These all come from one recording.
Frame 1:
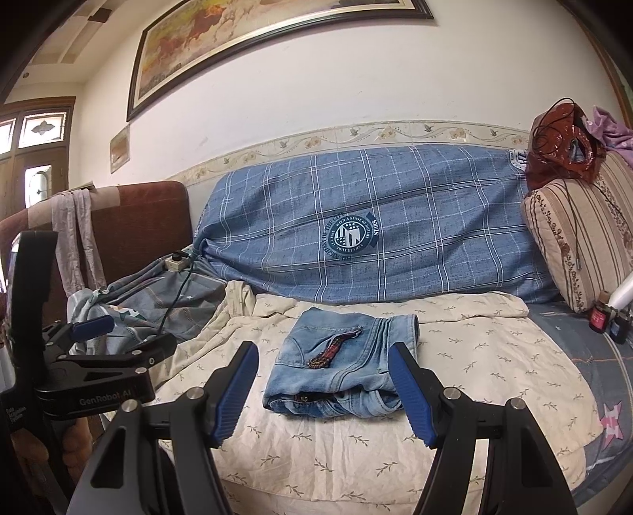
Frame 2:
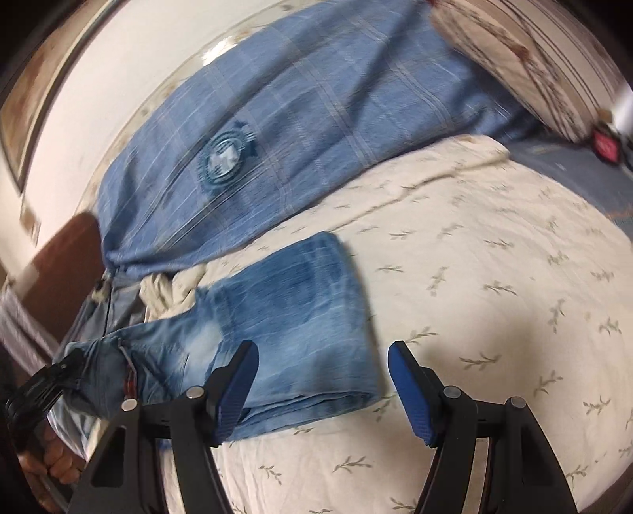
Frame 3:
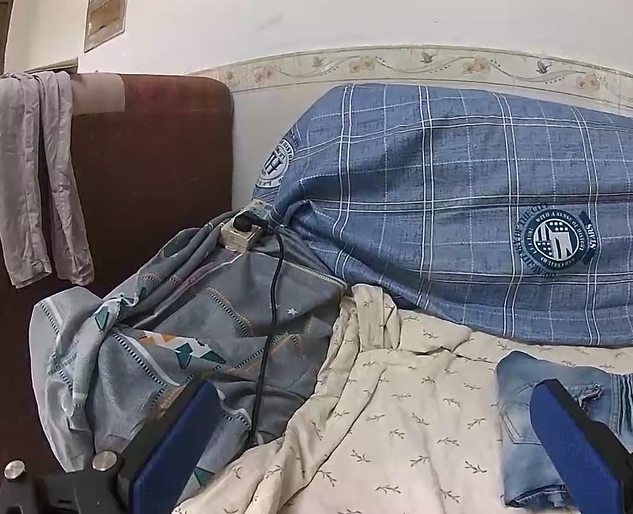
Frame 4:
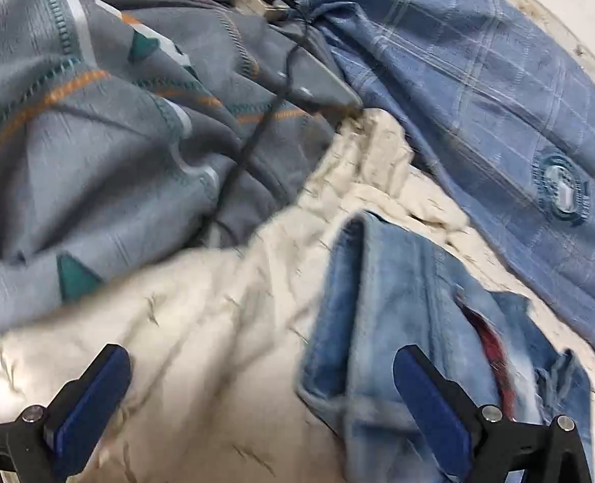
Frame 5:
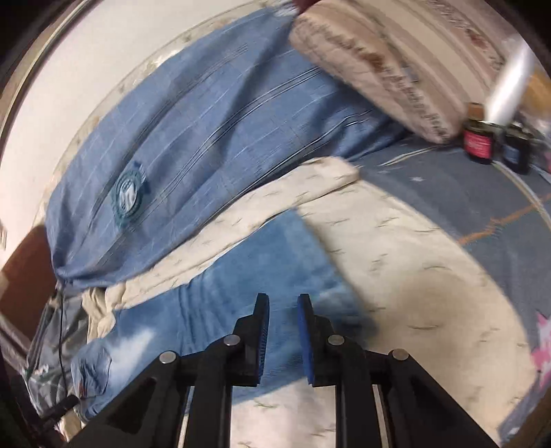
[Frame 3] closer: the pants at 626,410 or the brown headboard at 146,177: pants
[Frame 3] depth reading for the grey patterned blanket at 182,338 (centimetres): 41
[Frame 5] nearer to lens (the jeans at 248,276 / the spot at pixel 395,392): spot at pixel 395,392
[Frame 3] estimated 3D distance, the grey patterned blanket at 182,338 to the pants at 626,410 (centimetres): 54
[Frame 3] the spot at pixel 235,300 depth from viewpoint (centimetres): 50
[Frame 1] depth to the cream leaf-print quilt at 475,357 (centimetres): 33
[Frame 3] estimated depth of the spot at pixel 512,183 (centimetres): 58
